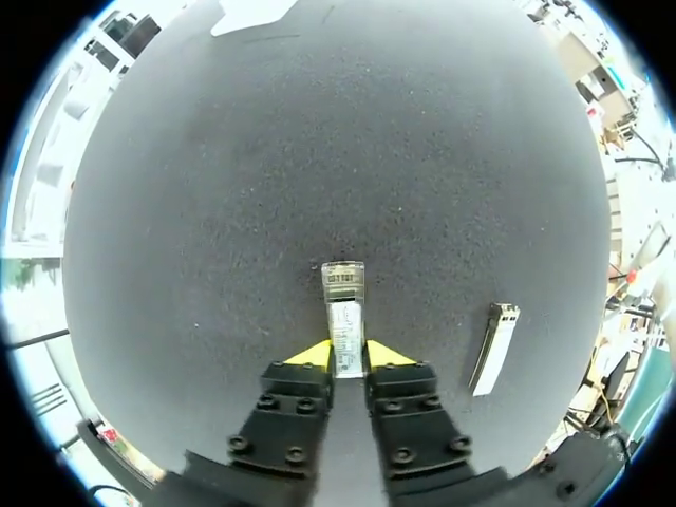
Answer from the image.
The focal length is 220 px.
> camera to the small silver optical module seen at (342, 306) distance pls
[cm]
The depth is 9.2 centimetres.
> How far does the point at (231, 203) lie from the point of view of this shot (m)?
That's 0.101 metres.
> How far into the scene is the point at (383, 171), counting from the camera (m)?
The point at (383, 171) sits about 0.101 metres away.
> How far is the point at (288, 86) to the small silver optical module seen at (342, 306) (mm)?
I'd say 130 millimetres.
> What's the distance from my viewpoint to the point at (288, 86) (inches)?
Around 4.0 inches.
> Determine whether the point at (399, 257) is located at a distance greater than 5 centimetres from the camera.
Yes.
